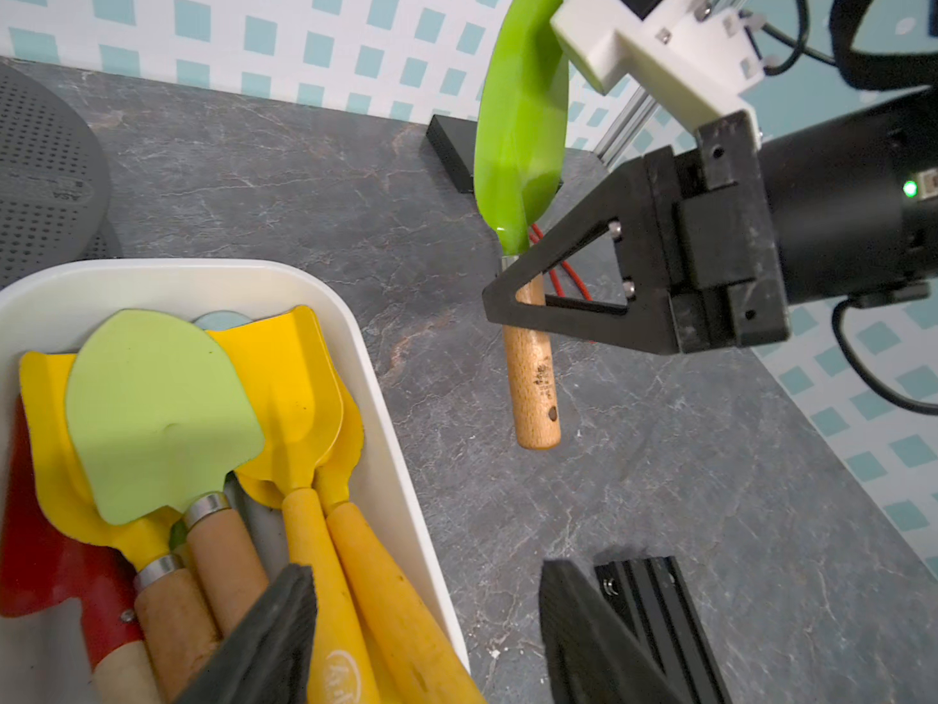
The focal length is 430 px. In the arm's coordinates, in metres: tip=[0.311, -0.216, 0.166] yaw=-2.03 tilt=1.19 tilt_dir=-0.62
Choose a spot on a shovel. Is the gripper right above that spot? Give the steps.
Shovel: pixel (521, 119)
Where the gripper would land: (327, 644)
Offset right in the image ≈ 0.036 m
Offset up in the image ≈ 0.174 m
Image right, in the arm's axes = (cos(yaw), sin(yaw)) = (cos(-2.03), sin(-2.03)) = (-0.443, -0.896)
Image up, in the arm's axes = (-sin(yaw), cos(yaw)) = (0.896, -0.443)
Move = offset right × image right + offset up × image up = 0.036 × (-0.443, -0.896) + 0.174 × (0.896, -0.443) = (0.140, -0.109) m
New position = tip + move = (0.311, -0.216) + (0.140, -0.109) = (0.451, -0.325) m
Distance to move = √(0.140² + (-0.109)²) = 0.177 m
Lined up (within 0.02 m)? 0.177 ≥ 0.02, so no
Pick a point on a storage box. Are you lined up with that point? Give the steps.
Storage box: pixel (174, 270)
Where the gripper would land: (327, 644)
Offset right in the image ≈ -0.100 m
Offset up in the image ≈ 0.140 m
Image right, in the arm's axes = (cos(yaw), sin(yaw)) = (cos(-2.03), sin(-2.03)) = (-0.443, -0.896)
Image up, in the arm's axes = (-sin(yaw), cos(yaw)) = (0.896, -0.443)
Move = offset right × image right + offset up × image up = -0.100 × (-0.443, -0.896) + 0.140 × (0.896, -0.443) = (0.170, 0.028) m
New position = tip + move = (0.311, -0.216) + (0.170, 0.028) = (0.481, -0.188) m
Distance to move = √(0.170² + 0.028²) = 0.172 m
Lined up (within 0.02 m)? 0.172 ≥ 0.02, so no
